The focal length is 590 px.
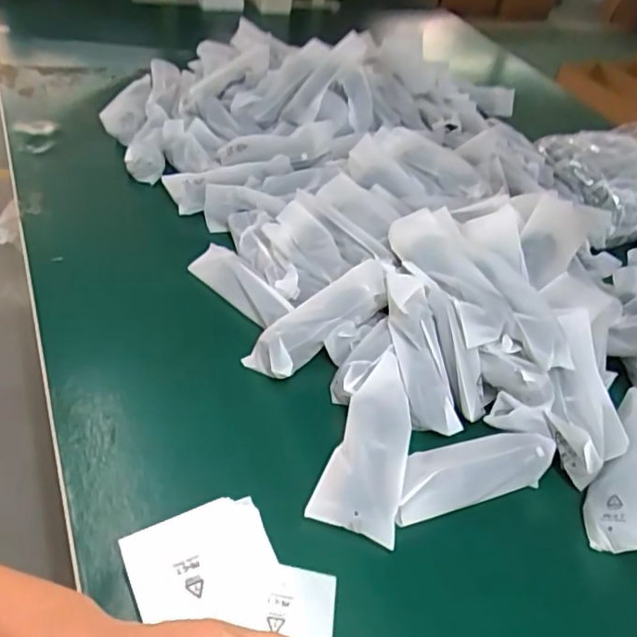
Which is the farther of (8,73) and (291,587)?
(8,73)

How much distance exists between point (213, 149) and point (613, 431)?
54.5cm

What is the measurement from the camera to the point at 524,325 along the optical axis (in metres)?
0.505

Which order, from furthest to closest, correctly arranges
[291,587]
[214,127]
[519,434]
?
[214,127] > [519,434] > [291,587]

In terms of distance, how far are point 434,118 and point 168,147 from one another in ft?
1.131

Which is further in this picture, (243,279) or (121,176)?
(121,176)

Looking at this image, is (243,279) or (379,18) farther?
(379,18)

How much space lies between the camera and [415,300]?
1.662 feet

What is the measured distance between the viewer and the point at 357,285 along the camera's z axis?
533 mm

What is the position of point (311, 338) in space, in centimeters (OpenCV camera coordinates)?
(-0.6, 1.7, 51.0)

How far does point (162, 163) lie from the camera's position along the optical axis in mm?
696

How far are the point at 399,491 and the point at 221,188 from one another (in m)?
0.393

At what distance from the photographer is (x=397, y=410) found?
1.555 ft

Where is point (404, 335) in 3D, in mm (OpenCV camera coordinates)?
(74, 15, 507)

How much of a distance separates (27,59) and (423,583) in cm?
97.2

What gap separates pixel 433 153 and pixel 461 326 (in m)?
0.246

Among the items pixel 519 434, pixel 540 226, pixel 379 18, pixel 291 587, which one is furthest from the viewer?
pixel 379 18

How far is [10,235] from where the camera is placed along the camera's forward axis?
1267 mm

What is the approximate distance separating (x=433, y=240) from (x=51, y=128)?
1.710ft

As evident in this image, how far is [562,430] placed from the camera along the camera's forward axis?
481mm

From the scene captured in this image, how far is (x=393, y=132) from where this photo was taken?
2.300ft

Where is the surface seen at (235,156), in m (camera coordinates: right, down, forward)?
(-0.099, -0.193, 0.704)

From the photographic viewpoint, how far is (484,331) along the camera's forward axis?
20.00 inches
